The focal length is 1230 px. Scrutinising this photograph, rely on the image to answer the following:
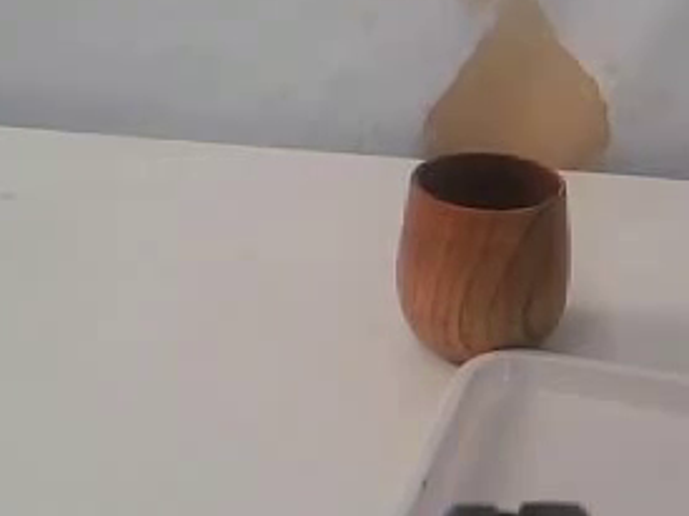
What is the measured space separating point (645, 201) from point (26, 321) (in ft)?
1.12

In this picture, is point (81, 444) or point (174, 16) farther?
point (174, 16)

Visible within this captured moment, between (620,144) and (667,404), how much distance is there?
0.30 meters

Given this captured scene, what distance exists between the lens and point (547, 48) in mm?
736

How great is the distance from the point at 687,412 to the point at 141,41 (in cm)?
45.6

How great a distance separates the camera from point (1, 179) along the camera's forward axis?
71.2 centimetres

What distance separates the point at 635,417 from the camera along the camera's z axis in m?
0.48

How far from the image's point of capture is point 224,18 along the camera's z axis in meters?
0.78

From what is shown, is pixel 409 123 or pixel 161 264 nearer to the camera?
pixel 161 264

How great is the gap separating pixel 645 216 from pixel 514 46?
5.47 inches

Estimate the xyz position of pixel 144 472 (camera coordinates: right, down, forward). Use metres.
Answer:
(-0.072, 0.078, 0.464)

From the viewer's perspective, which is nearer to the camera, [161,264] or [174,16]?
[161,264]

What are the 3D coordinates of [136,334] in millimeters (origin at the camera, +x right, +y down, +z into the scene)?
(-90, 33, 555)

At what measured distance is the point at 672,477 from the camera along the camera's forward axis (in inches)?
17.51

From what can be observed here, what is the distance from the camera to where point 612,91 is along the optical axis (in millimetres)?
740

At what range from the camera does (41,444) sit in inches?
18.94

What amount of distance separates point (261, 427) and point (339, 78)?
342 millimetres

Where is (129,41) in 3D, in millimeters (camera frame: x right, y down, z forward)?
(-134, -137, 799)

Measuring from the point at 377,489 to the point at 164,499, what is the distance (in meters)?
0.07

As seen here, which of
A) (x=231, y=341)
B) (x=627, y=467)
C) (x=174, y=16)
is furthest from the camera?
(x=174, y=16)

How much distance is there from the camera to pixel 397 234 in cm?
65.1

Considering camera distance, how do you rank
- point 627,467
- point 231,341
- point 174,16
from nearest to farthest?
1. point 627,467
2. point 231,341
3. point 174,16

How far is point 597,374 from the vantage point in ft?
1.63
